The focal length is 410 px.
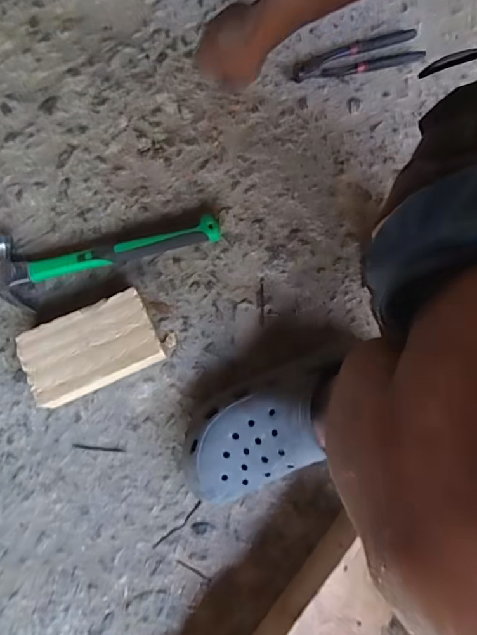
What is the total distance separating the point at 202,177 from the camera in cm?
64.3

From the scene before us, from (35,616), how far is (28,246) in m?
0.499

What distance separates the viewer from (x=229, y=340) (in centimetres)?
58.9

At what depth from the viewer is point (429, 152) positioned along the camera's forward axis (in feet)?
1.097

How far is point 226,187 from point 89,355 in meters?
0.322

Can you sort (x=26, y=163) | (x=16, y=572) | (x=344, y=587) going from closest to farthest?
(x=344, y=587)
(x=16, y=572)
(x=26, y=163)

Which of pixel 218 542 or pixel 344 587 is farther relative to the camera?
pixel 218 542

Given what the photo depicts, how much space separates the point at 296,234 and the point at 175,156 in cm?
22.7

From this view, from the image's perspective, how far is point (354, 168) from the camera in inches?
25.51

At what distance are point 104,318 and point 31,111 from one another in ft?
1.287

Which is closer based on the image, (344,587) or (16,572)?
(344,587)

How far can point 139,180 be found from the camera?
25.45 inches

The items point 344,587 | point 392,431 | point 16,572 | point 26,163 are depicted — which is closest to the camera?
point 392,431

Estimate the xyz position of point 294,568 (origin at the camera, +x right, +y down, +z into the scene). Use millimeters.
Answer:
(71, 319, 525)

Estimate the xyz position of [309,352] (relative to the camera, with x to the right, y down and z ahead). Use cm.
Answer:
(9.9, 4.8, 58.1)

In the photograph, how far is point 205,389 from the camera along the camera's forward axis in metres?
0.573

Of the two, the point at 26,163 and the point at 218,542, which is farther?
the point at 26,163

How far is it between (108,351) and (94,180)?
284 millimetres

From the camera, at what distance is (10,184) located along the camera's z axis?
25.32 inches

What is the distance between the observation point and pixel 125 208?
632 mm

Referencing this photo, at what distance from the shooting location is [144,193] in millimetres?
639

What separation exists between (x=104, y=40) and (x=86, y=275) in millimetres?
424

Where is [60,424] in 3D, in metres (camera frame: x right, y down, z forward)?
(-0.243, 0.146, 0.565)
